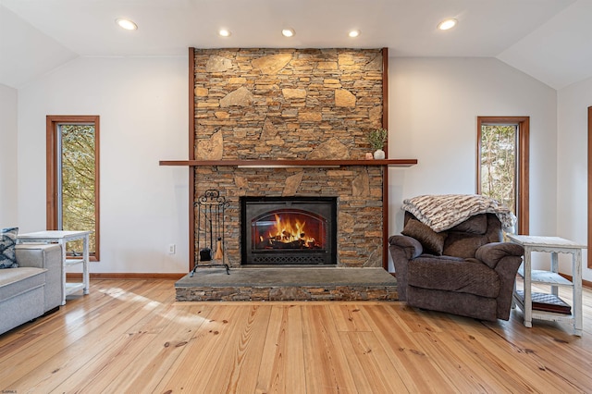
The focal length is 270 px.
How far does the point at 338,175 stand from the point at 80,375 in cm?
274

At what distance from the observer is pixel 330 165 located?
295 centimetres

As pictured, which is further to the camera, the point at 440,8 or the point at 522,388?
the point at 440,8

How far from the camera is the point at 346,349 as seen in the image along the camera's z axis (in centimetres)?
180

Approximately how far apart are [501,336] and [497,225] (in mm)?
1025

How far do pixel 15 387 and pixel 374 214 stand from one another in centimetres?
313

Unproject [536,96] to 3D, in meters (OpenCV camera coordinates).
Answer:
(3.01, -1.26, 3.33)

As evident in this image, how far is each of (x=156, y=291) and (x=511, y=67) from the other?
499 cm

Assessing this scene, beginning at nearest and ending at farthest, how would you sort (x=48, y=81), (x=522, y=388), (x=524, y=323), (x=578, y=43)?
(x=522, y=388)
(x=524, y=323)
(x=578, y=43)
(x=48, y=81)

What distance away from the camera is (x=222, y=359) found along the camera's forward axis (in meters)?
1.69

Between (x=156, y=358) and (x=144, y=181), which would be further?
(x=144, y=181)

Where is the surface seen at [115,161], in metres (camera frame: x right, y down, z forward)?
(-2.23, -0.44, 3.29)

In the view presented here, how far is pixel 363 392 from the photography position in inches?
55.0

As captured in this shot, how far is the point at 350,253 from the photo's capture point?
319 centimetres

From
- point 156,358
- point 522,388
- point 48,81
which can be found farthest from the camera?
point 48,81

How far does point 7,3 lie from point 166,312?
315cm

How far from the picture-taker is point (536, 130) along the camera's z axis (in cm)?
333

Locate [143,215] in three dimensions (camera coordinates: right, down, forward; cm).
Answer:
(-188, 23, 330)

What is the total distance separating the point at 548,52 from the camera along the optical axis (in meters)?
2.90

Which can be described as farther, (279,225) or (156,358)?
(279,225)

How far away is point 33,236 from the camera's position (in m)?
2.57

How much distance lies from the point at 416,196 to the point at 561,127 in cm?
201

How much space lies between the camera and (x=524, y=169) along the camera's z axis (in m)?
3.31
